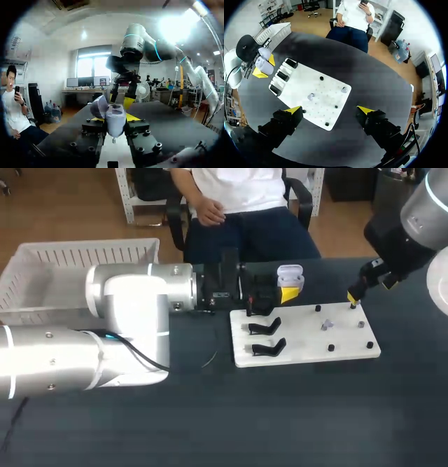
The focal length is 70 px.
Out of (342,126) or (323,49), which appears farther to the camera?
(323,49)

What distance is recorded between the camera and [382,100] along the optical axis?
0.733 ft

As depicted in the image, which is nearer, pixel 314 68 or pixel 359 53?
pixel 314 68

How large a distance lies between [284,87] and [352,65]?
0.269 metres

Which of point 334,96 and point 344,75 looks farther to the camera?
point 344,75

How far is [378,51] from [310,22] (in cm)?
208.8

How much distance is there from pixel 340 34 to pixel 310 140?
34.15 inches

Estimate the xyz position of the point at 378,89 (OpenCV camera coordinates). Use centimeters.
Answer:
(17.4, 3.2, 23.8)

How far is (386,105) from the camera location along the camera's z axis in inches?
8.56

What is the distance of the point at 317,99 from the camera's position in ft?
0.729

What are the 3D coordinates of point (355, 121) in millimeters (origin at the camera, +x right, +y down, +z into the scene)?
(76, 129, 203)

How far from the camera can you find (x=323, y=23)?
1.638 m

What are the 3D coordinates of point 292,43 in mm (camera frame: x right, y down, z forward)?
(-218, -210, 323)

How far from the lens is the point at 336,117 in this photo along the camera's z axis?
204mm

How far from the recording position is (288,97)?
221 millimetres

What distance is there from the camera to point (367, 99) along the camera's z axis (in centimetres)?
22.7

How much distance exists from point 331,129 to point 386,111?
21.2 cm

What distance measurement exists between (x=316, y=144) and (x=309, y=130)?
0.057 m

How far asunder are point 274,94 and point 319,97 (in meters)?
0.185

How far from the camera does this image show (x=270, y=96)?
224 mm

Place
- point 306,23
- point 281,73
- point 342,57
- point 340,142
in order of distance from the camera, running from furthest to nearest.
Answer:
point 306,23, point 342,57, point 281,73, point 340,142

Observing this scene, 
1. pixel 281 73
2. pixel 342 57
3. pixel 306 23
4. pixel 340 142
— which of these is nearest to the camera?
pixel 340 142

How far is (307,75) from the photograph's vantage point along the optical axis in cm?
24.9
